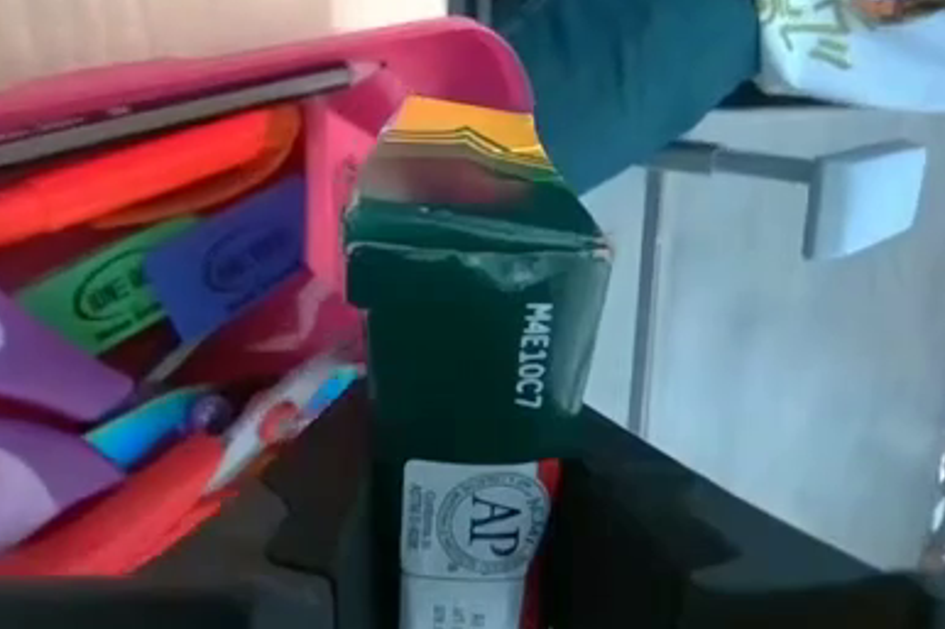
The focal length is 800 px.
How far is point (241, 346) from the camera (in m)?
0.18
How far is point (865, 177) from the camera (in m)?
0.68
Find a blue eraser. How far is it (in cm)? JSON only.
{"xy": [233, 258], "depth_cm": 17.7}
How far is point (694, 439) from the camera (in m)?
2.34
